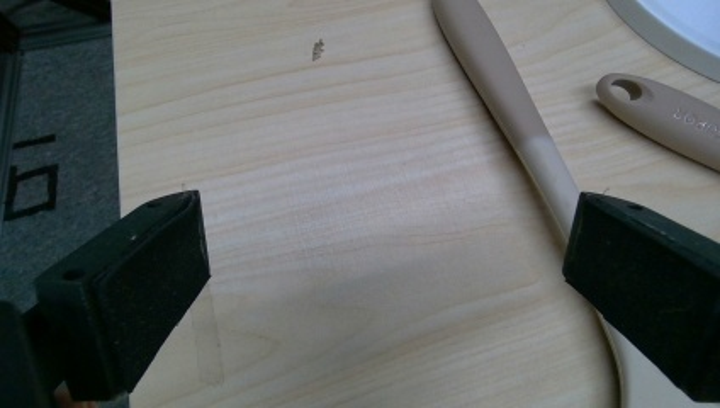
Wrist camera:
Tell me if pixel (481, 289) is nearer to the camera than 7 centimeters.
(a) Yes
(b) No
(b) No
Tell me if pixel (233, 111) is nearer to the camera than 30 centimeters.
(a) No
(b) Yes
(b) Yes
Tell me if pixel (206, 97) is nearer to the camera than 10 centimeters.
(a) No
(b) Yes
(a) No
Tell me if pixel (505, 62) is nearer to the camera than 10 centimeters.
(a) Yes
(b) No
(b) No
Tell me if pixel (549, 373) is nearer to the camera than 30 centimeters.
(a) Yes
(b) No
(a) Yes
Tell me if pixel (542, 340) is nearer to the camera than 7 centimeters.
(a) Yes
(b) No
(b) No
